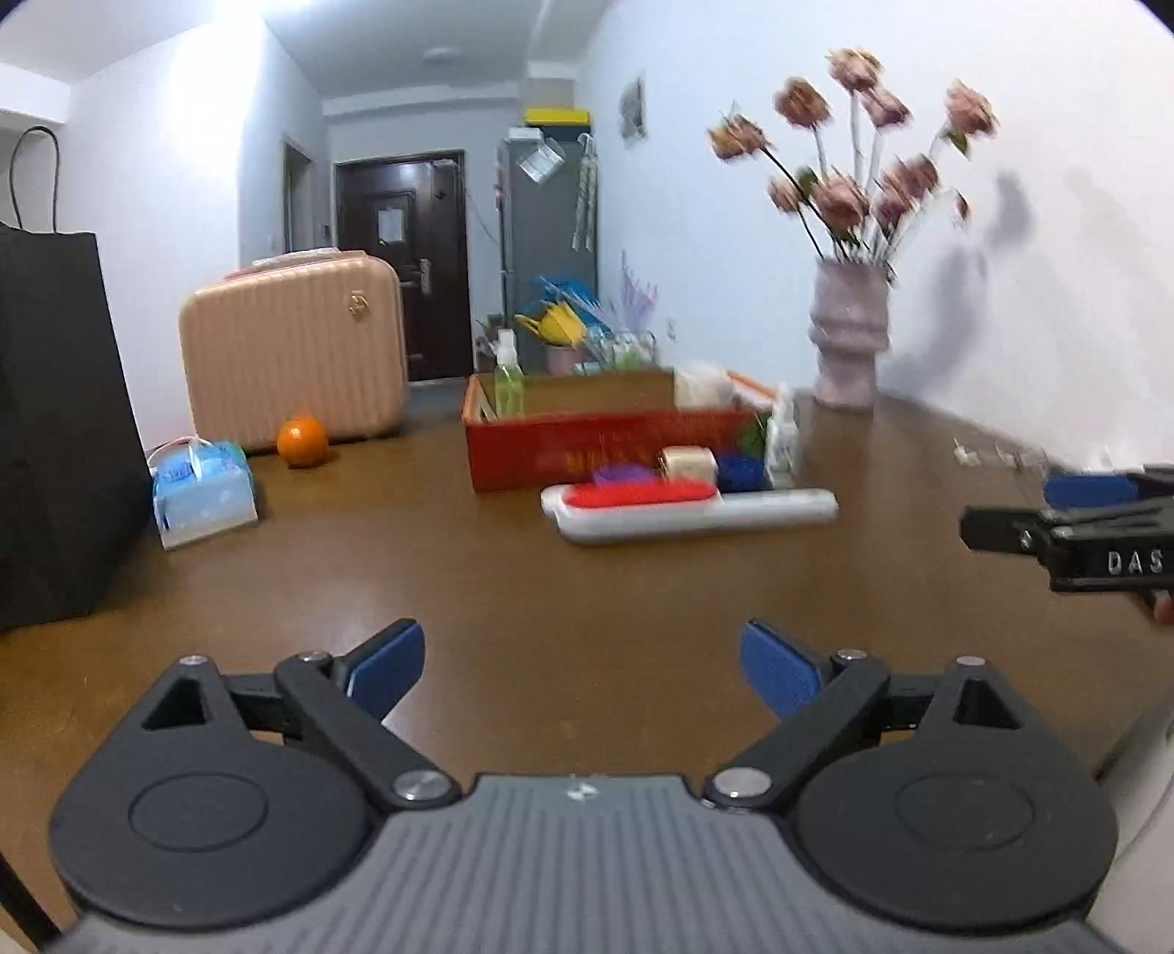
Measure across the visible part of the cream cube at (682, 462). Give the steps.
Real span ~ 5.0 cm
Edge pixels: (660, 458), (717, 468)
Apparent span = sqrt((717 - 660)**2 + (468 - 458)**2) = 58 px
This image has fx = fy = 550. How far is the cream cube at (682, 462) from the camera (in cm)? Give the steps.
Depth = focal length * real span / apparent span = 550 * 5.0 / 58 = 47.4 cm
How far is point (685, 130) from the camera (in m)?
1.667
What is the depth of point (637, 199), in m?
2.292
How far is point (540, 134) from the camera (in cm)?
274.9
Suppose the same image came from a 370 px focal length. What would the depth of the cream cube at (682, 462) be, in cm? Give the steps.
Depth = focal length * real span / apparent span = 370 * 5.0 / 58 = 31.9 cm
